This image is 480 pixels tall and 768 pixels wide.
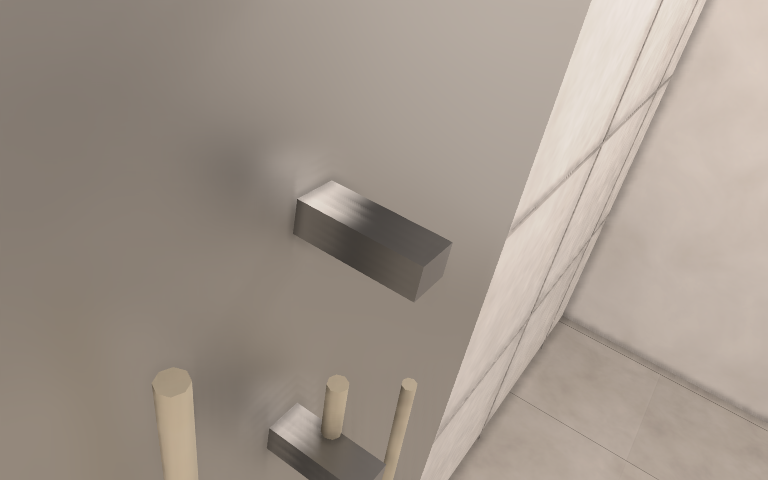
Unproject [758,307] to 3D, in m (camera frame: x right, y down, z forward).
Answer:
(1.515, 0.273, 2.547)

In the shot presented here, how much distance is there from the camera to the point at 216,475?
20.92 inches

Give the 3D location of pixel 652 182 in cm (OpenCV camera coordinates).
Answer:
(110.0, -23.6, 258.1)

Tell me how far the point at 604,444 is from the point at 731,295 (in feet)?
2.674

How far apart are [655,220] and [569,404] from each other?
2.778 feet

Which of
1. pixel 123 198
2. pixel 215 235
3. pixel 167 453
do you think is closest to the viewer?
pixel 123 198

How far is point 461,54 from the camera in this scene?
0.565 metres

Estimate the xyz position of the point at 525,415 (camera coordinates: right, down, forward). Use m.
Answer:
(0.562, 0.697, 2.501)

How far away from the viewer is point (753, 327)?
2.589 metres

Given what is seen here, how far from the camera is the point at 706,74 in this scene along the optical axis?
2.319 meters

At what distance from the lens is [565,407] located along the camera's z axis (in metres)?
2.576

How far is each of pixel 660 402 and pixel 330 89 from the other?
2.713 metres

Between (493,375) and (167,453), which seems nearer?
(167,453)

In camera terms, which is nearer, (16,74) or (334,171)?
(16,74)

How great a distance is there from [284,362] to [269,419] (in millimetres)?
66

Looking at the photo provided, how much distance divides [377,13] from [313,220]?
0.479ft

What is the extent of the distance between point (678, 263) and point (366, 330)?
234.0cm

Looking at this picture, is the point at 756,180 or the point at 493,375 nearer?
the point at 493,375

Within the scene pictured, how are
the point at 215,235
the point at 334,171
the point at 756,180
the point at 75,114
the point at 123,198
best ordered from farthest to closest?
1. the point at 756,180
2. the point at 334,171
3. the point at 215,235
4. the point at 123,198
5. the point at 75,114

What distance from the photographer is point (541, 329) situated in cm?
255.6

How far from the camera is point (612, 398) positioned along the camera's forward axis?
8.753ft

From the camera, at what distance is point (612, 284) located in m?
2.859

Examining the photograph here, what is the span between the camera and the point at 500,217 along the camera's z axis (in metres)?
0.964
